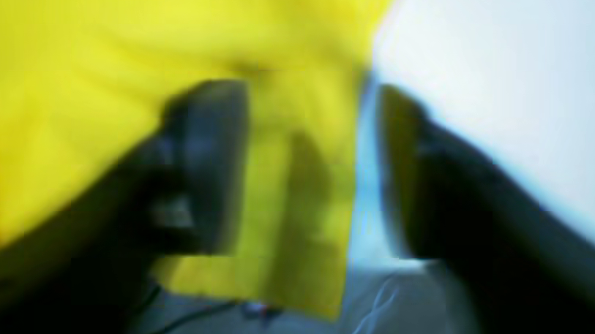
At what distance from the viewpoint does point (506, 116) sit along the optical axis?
17.5 cm

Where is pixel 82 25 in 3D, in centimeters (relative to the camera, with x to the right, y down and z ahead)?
(-8.8, -5.8, 16.2)

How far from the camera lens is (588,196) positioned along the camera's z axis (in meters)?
0.176

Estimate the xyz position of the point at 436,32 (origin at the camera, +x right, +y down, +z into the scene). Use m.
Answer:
(0.061, -0.059, 0.172)

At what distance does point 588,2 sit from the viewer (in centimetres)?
16.1

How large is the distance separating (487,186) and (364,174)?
0.096 meters

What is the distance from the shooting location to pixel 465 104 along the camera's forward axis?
0.176 m

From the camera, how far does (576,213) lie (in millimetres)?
178

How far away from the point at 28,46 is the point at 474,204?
18.2cm

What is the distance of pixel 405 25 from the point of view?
173 mm

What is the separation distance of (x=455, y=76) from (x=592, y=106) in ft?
0.195

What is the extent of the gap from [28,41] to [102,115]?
4.3 cm

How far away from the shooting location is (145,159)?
0.087 meters

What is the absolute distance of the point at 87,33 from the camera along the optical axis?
162 mm

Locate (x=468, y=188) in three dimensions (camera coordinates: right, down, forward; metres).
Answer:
(0.032, 0.004, 0.076)

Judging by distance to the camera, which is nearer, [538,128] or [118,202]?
[118,202]

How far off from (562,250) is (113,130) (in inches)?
6.48

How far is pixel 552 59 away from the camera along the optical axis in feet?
0.549

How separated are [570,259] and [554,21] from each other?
0.483ft

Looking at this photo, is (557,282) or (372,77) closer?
(557,282)
